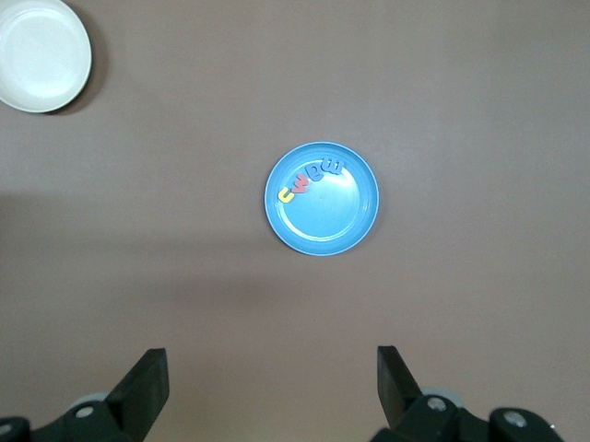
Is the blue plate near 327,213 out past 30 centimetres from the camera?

Yes.

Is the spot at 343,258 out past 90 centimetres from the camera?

No.

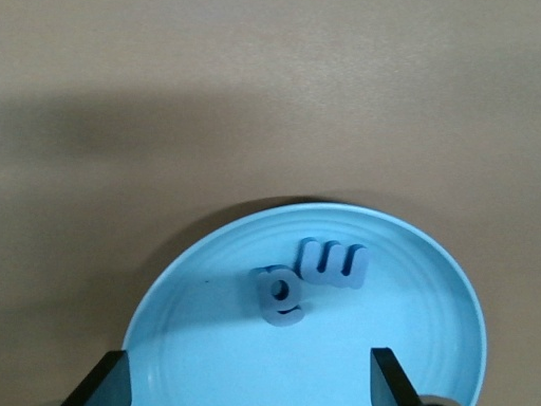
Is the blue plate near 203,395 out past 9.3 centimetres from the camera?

Yes.

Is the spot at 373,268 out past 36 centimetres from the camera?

No.

